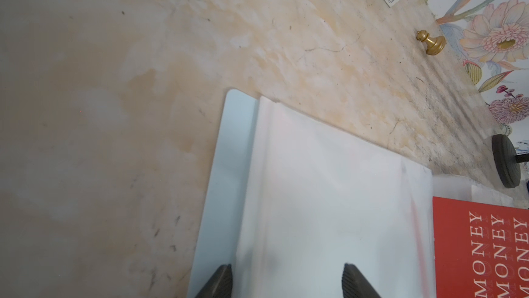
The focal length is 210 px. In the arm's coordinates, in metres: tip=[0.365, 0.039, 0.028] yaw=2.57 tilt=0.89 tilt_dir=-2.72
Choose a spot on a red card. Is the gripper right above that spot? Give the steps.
Red card: pixel (507, 253)
Spot straight below the gripper: (270, 269)
Gap right in the picture ≈ 0.233 m
Gap up in the picture ≈ -0.008 m (measured parallel to the ground, though from here the point appears above the landing spot)
Picture right, in the arm's axes = (cos(yaw), sin(yaw)) = (cos(2.57), sin(2.57)) = (-0.841, 0.541)
Picture up, in the arm's axes = (-sin(yaw), cos(yaw)) = (-0.541, -0.841)
Move = gap right · picture right + gap up · picture up = 0.233 · (-0.841, 0.541) + (-0.008) · (-0.541, -0.841) = (-0.192, 0.133) m
Target = tip + move = (0.365, 0.039) + (-0.192, 0.133) = (0.173, 0.172) m
Distance to move = √((-0.192)² + 0.133²) = 0.234 m
Lined up (within 0.02 m)? 0.234 ≥ 0.02, so no
